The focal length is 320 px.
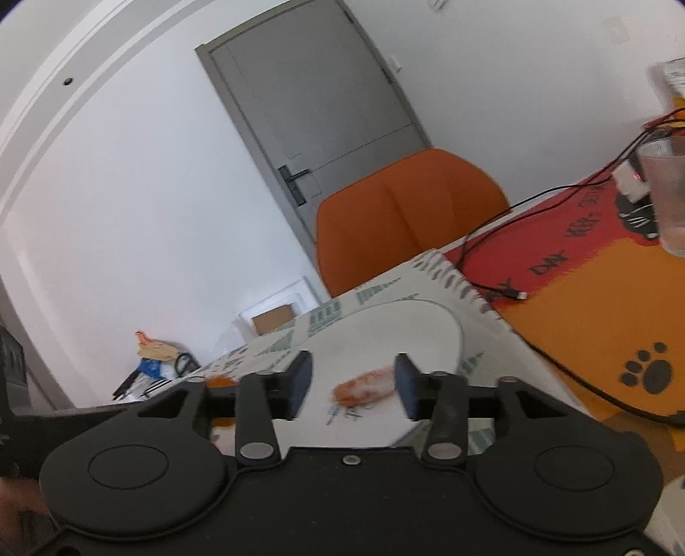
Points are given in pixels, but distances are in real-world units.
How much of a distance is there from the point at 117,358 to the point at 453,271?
2400 mm

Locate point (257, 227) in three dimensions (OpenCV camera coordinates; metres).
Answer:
(-0.507, -0.302, 1.658)

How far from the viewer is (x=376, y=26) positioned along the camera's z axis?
120.5cm

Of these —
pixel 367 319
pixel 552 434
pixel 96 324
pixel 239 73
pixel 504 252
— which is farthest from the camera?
pixel 96 324

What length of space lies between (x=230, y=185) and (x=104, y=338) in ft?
4.85

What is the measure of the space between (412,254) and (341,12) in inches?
62.37

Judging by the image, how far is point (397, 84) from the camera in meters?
1.45

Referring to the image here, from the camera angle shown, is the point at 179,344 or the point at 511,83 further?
the point at 179,344

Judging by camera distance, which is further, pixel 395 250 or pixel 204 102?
pixel 204 102

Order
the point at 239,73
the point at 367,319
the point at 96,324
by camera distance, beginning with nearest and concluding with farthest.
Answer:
the point at 367,319, the point at 239,73, the point at 96,324

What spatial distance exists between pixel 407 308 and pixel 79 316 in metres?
2.52

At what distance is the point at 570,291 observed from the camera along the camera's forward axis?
246 mm

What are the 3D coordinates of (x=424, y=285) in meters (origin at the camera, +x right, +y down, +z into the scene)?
(0.093, 0.003, 0.403)

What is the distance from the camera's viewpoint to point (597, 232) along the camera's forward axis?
296mm

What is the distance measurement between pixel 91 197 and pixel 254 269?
1273 mm

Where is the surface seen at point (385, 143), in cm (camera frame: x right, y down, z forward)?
(17.8, -73.3, 156.6)

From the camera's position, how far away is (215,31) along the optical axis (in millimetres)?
1289

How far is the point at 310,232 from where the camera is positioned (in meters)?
1.68

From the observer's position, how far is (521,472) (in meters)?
0.04

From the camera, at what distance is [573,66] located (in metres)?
0.44

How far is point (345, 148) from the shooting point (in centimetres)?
156.3

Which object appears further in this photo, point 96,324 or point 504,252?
point 96,324

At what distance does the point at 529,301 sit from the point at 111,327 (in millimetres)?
2398
